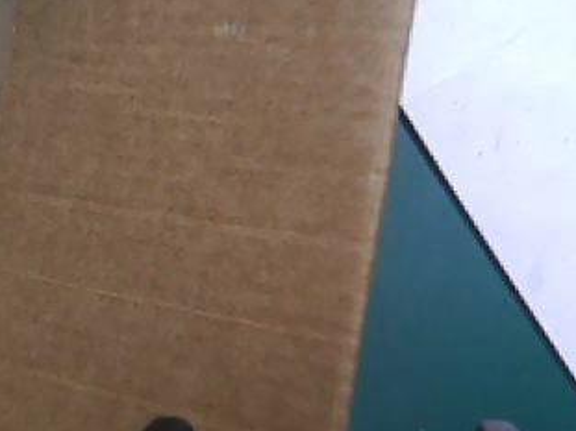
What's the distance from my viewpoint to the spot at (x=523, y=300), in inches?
I'd say 11 inches.

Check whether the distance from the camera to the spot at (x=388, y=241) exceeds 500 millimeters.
No.

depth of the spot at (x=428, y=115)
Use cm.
It's about 28 centimeters away.

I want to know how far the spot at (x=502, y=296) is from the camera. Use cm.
I'd estimate 28 centimeters.

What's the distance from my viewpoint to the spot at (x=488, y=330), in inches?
I'd say 11 inches.

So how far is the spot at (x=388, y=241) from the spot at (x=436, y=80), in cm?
~5 centimeters

